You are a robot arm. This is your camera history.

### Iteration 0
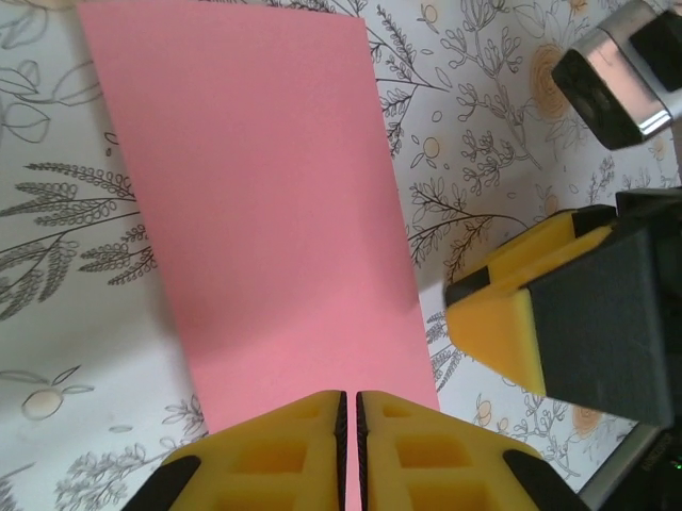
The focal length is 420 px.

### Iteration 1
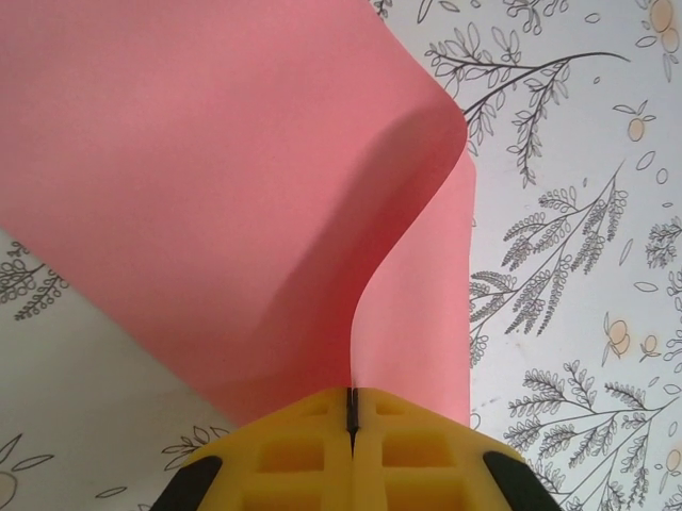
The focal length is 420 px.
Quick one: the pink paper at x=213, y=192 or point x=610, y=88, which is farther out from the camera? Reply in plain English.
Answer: Point x=610, y=88, I'd say.
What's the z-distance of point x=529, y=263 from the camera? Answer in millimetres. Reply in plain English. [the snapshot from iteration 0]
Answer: It's about 176 mm away.
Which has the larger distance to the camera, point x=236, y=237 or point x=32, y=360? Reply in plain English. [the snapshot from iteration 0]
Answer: Point x=236, y=237, I'd say.
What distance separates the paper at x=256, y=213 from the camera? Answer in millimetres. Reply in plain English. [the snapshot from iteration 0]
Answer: I'd say 137 mm.
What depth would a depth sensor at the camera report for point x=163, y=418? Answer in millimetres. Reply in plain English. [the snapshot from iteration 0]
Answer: Approximately 127 mm.
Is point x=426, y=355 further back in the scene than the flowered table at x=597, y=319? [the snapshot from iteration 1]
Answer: no
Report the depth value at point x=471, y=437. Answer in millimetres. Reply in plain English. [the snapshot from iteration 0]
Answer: Somewhere near 67 mm.
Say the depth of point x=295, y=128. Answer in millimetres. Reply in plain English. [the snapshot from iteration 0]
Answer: Somewhere near 143 mm.
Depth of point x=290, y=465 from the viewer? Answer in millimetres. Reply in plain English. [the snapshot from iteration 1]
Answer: That's 71 mm.
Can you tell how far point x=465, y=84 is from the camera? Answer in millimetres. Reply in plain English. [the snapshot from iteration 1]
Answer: 119 mm from the camera.
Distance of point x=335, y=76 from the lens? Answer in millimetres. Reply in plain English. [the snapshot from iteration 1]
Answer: The depth is 103 mm.
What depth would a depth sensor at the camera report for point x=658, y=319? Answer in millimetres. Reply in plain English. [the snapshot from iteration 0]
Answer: About 115 mm.
